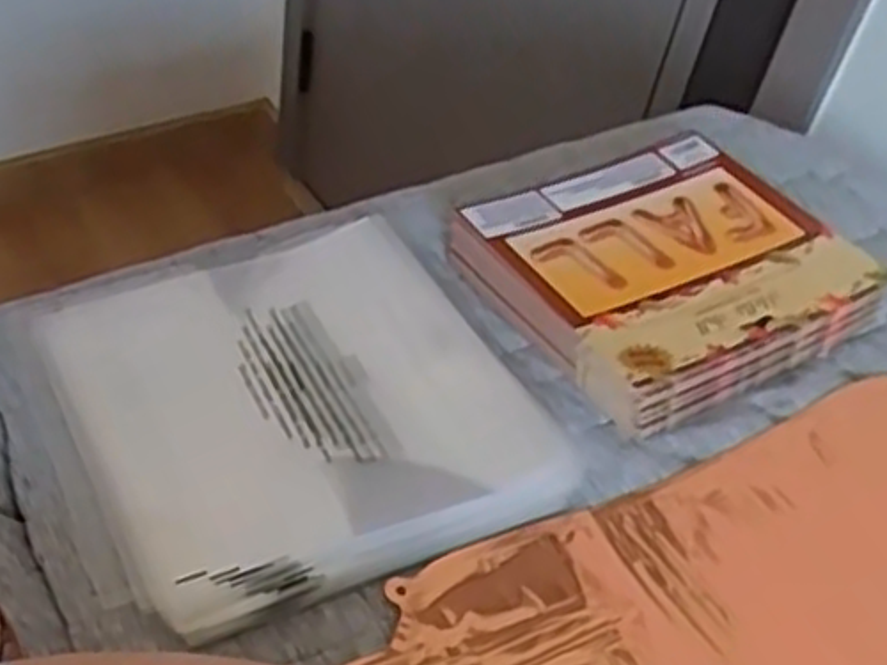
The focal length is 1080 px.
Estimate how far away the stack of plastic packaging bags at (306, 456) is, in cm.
55.7
